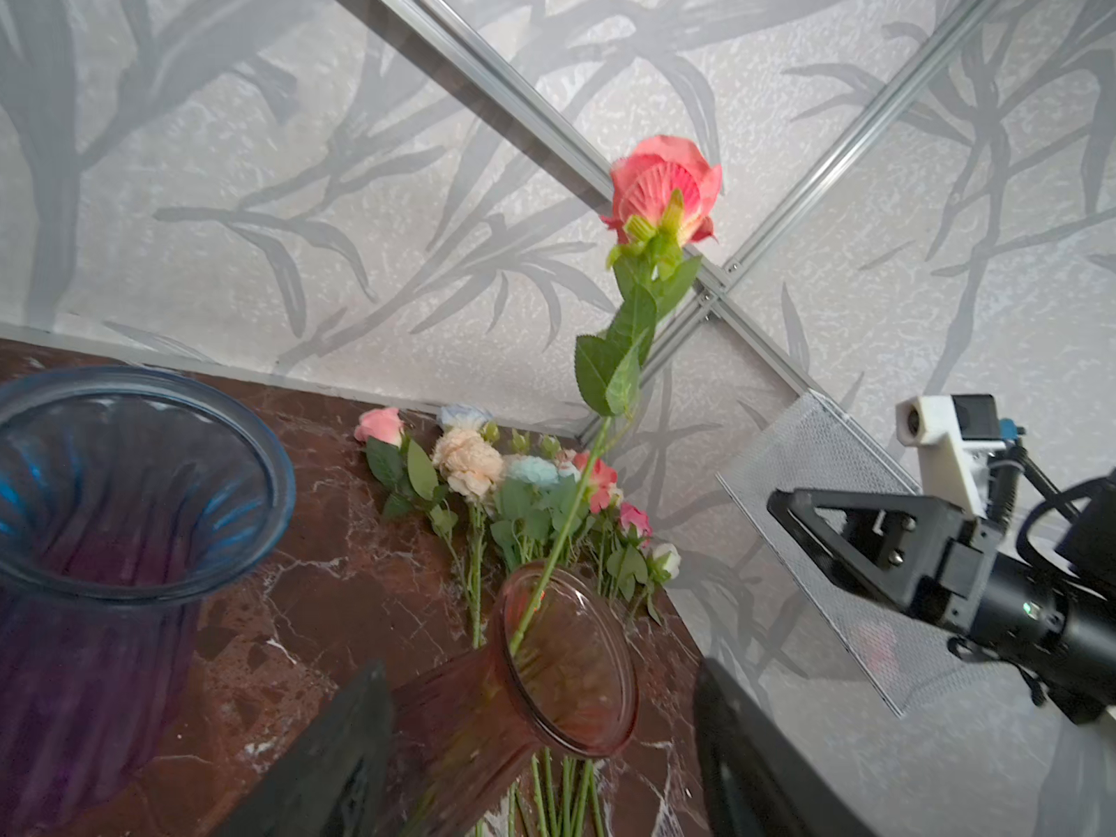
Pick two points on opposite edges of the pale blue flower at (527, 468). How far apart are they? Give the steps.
Actual size ≈ 6.7 cm
Edge pixels: (506, 465), (558, 474)
Size in pixels = √((558 - 506)² + (474 - 465)²) = 53 px
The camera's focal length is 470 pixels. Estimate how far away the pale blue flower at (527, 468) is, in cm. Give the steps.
Depth = focal length × actual size / size in pixels = 470 × 6.7 / 53 = 59.4 cm
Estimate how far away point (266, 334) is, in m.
0.537
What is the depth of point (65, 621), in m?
0.170
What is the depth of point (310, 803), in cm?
6.4
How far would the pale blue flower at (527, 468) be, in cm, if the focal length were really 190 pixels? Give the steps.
Depth = focal length × actual size / size in pixels = 190 × 6.7 / 53 = 24.0 cm
